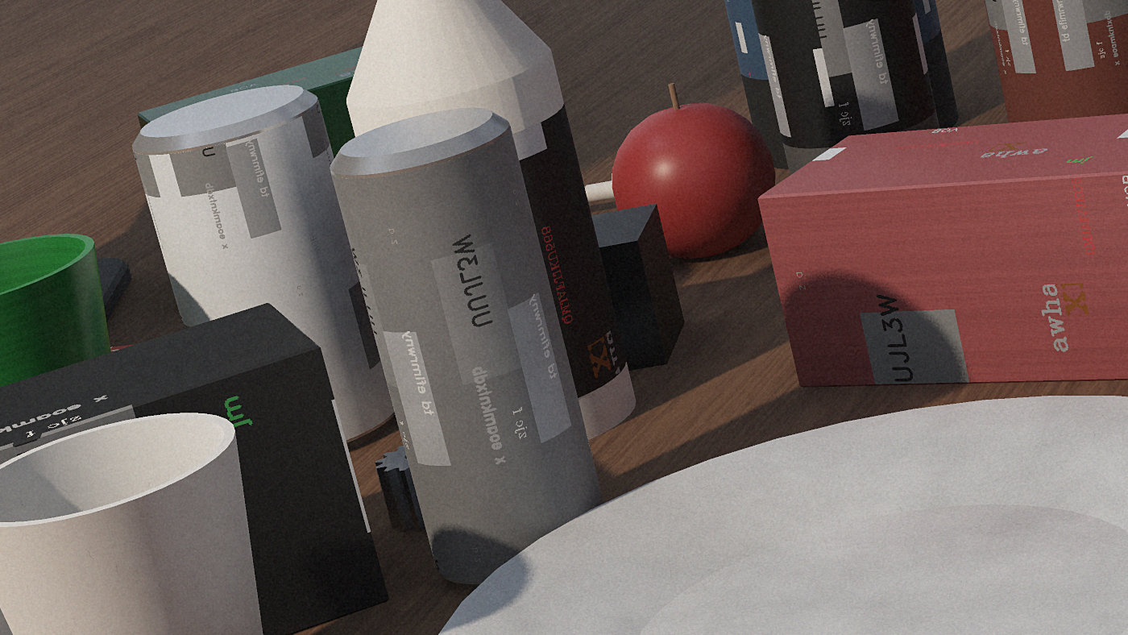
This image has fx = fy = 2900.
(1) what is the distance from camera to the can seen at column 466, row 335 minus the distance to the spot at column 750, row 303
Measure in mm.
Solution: -244 mm.
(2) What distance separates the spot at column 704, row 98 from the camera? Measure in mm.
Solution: 1409 mm.
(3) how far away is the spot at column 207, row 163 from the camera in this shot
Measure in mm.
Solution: 972 mm.
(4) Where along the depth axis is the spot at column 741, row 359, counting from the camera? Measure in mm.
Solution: 1002 mm.
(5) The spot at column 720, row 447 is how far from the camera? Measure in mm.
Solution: 920 mm.
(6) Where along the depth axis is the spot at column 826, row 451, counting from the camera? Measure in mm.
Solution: 853 mm.
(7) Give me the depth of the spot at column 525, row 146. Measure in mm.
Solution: 932 mm.
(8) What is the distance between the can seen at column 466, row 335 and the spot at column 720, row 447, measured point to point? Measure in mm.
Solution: 132 mm.
